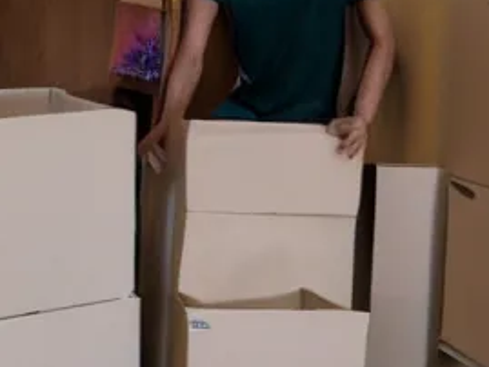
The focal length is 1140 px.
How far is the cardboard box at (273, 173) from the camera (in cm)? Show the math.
Opposite edges: (185, 166), (361, 171)
Real span: about 34.3 cm
Span in pixels = sqrt((361 - 185)^2 + (171 - 166)^2) = 176 px
Depth = focal length * real span / span in pixels = 1140 * 34.3 / 176 = 222.2 cm
